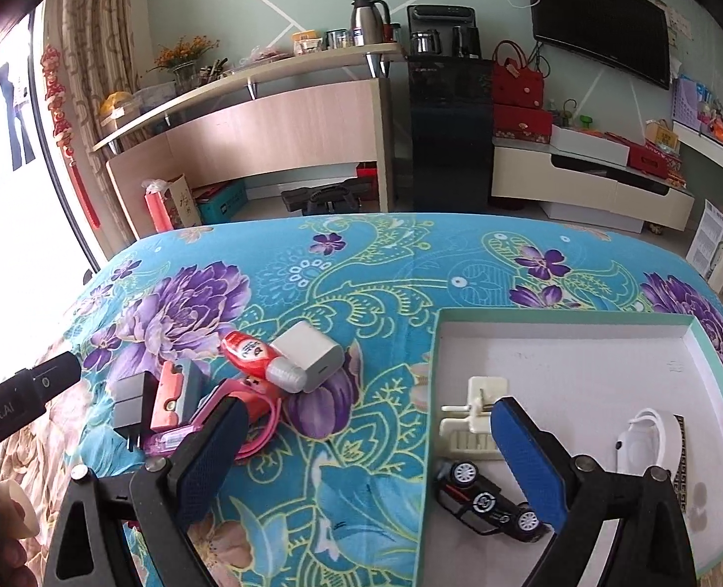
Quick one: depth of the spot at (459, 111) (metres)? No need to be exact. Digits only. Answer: 0.95
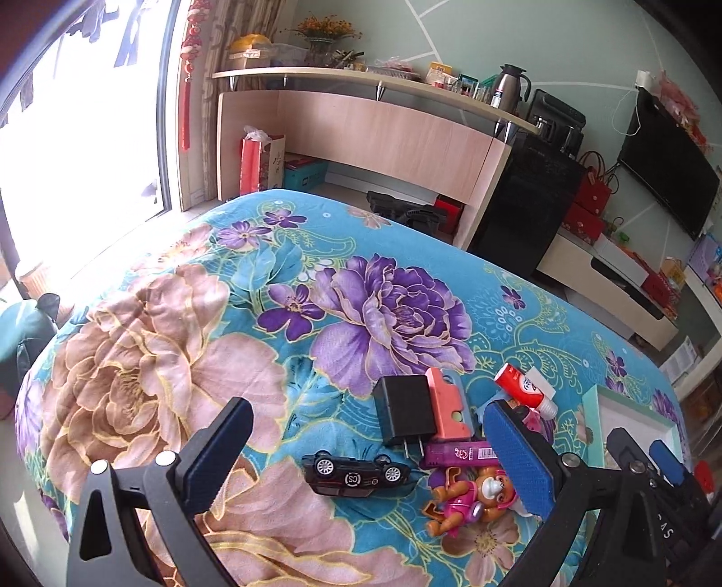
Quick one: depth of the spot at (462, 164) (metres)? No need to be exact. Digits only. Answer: 1.15
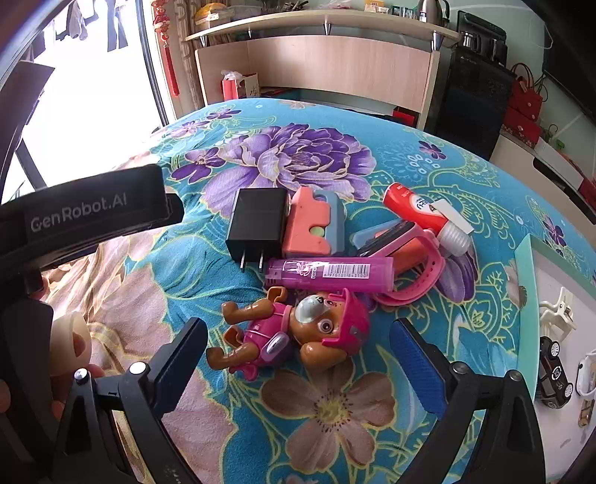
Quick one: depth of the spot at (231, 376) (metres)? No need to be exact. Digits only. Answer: 0.11
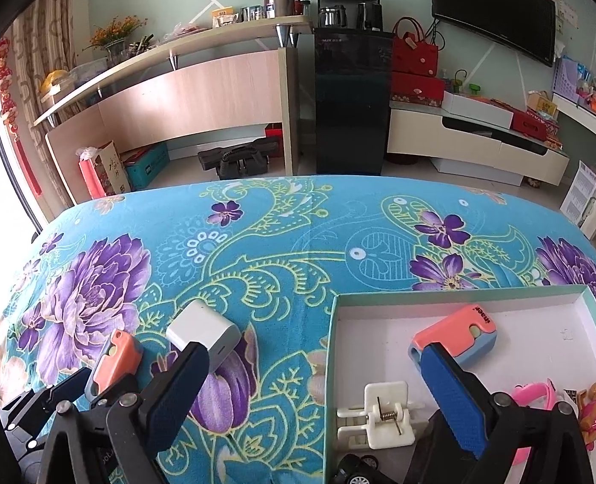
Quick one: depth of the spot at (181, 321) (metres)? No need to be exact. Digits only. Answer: 0.18
